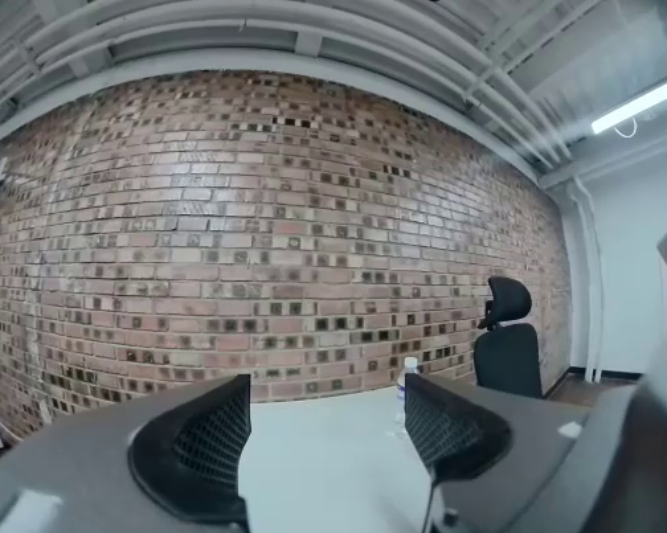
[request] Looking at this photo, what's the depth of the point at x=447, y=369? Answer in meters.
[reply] 0.842 m
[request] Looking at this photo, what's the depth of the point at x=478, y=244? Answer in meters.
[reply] 1.044 m
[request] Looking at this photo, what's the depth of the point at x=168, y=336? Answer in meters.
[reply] 0.528 m
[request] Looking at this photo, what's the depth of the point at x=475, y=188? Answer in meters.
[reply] 1.136 m
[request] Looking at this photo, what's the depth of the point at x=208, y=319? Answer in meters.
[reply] 0.584 m
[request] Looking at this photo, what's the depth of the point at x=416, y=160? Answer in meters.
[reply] 0.993 m
